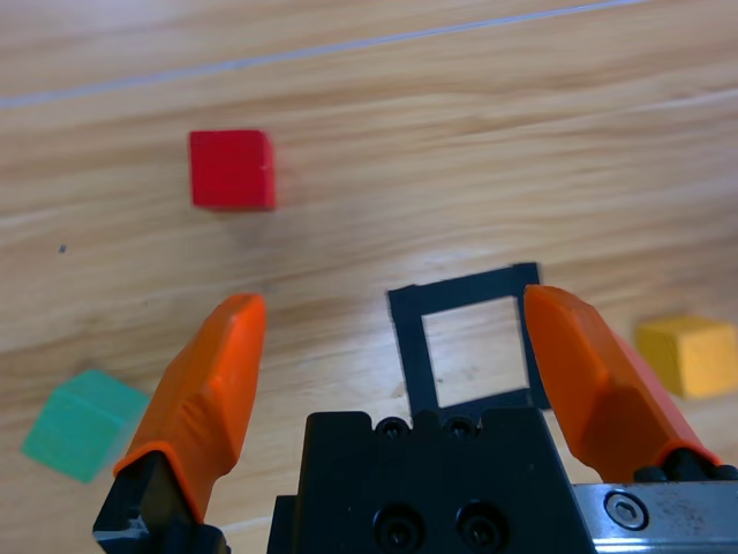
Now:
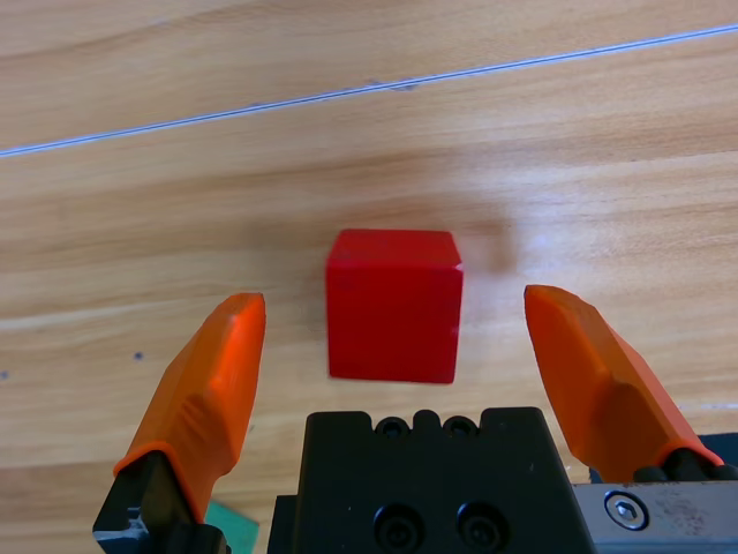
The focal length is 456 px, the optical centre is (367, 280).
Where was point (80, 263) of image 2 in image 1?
[26, 178]
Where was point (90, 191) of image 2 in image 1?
[41, 127]
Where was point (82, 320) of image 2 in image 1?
[21, 222]
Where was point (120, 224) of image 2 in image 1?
[59, 149]
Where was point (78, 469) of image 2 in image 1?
out of view
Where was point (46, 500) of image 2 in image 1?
out of view
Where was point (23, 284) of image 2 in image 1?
out of view
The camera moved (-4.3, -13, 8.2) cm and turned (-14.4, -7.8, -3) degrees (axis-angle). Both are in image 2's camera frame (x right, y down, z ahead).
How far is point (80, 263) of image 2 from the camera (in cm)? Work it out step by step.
In image 1: (26, 178)
Lens distortion: small
Corrected for the turn = (26, 178) rotated by (14.4, 7.8, 3) degrees = (97, 46)
Parallax in y = 46 - 263 = -217 px
Pixels from centre = 46 - 280 = -234 px
Depth = (focal length × move down - pixels from centre × move ahead) / parallax = (456 × (-13) - (-234) × 8.2) / (-217) = (-5928 - (-1918.8)) / (-217) = -4009.2 / (-217) = 18.5 cm
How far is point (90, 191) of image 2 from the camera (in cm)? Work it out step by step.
In image 1: (41, 127)
Lens distortion: small
Corrected for the turn = (41, 127) rotated by (14.4, 7.8, 3) degrees = (105, -12)
Parallax in y = -12 - 191 = -203 px
Pixels from centre = -12 - 280 = -292 px
Depth = (focal length × move down - pixels from centre × move ahead) / parallax = (456 × (-13) - (-292) × 8.2) / (-203) = (-5928 - (-2394.4)) / (-203) = -3533.6 / (-203) = 17.4 cm
